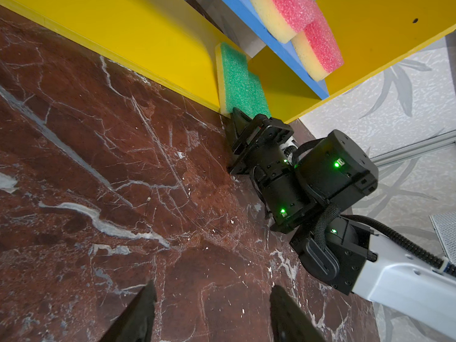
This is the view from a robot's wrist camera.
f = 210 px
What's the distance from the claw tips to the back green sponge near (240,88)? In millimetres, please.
Around 372 millimetres

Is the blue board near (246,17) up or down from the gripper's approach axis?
Up

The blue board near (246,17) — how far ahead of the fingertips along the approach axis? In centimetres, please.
Around 21.1 centimetres

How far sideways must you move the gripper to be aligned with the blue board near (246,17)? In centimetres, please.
Right 4.2 centimetres

